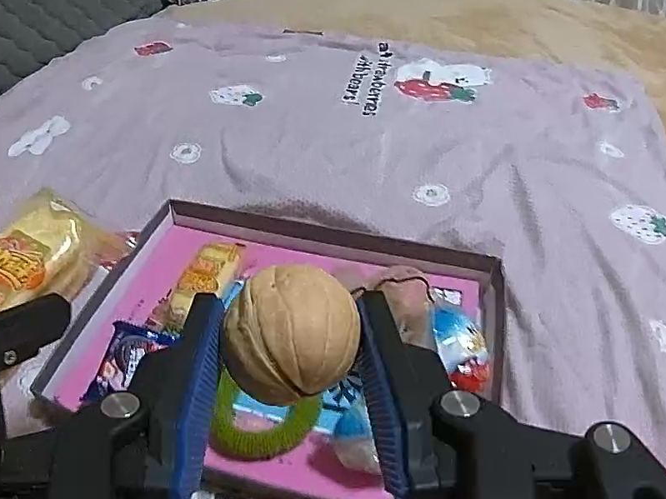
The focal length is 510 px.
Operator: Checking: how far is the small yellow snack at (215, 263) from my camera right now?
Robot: I'd estimate 0.402 metres.
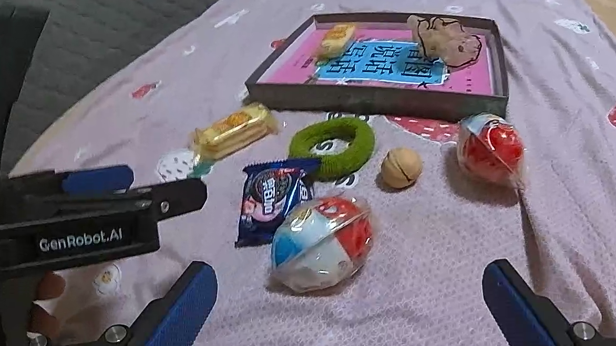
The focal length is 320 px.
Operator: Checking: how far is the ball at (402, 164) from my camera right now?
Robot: I'd estimate 0.240 metres.
